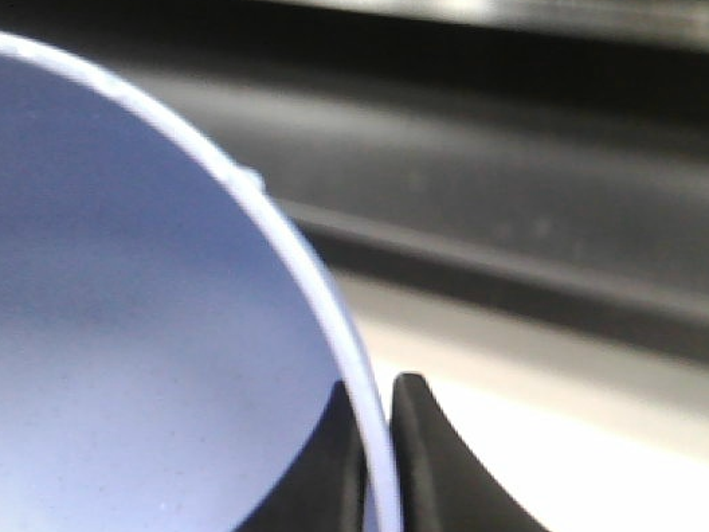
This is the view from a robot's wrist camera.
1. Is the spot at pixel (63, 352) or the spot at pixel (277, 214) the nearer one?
spot at pixel (277, 214)
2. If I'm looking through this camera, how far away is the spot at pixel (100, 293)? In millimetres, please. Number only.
154
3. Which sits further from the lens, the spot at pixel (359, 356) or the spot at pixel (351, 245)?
spot at pixel (351, 245)
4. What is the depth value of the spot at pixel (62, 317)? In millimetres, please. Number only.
156
